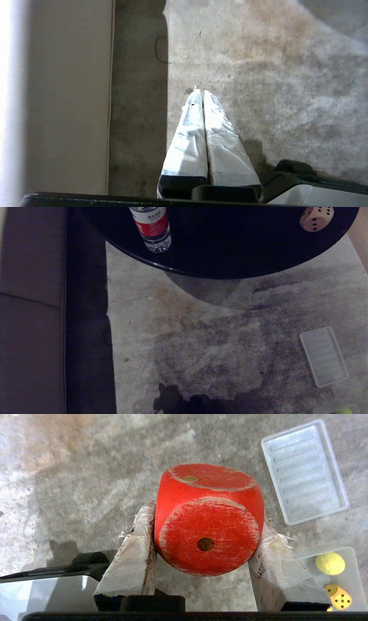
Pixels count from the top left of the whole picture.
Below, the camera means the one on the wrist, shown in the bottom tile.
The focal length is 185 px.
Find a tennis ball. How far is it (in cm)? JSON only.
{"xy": [330, 563], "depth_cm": 49.1}
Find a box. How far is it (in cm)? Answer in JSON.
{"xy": [352, 575], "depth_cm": 48.1}
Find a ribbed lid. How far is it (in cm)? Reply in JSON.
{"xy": [305, 471], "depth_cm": 53.9}
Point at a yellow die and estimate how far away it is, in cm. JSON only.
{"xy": [339, 597], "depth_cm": 49.7}
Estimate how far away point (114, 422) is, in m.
0.585
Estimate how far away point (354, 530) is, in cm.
53.5
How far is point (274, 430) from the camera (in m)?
0.542
